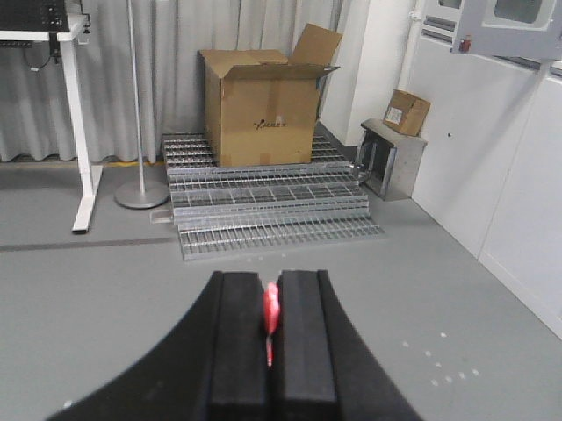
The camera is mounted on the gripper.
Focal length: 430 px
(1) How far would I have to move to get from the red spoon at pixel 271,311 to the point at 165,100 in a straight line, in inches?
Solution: About 101.8 inches, straight-line.
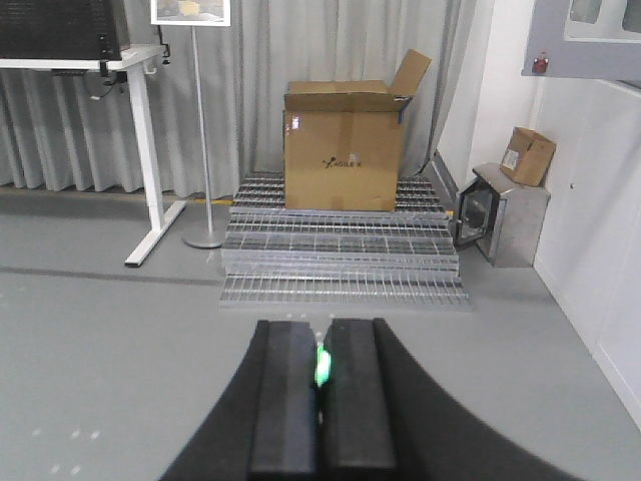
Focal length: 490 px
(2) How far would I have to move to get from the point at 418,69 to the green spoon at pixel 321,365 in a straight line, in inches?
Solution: About 80.8 inches, straight-line.
